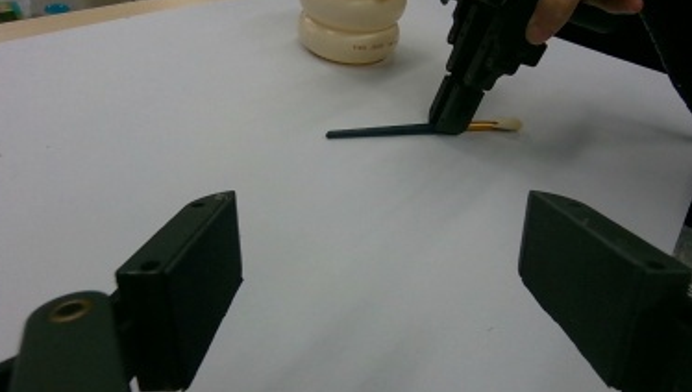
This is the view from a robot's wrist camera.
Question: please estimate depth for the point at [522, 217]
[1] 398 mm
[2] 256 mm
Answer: [2]

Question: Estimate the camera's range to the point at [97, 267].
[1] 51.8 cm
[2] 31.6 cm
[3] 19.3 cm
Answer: [3]

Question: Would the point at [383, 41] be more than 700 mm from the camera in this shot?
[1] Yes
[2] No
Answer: [2]

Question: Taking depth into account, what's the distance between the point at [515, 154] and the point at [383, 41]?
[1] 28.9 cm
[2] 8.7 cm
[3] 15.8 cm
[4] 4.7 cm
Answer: [3]

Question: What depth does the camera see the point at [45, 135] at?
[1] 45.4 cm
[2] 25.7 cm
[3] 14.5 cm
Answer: [2]

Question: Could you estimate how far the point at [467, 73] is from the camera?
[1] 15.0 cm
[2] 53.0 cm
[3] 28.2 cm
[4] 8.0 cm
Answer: [3]

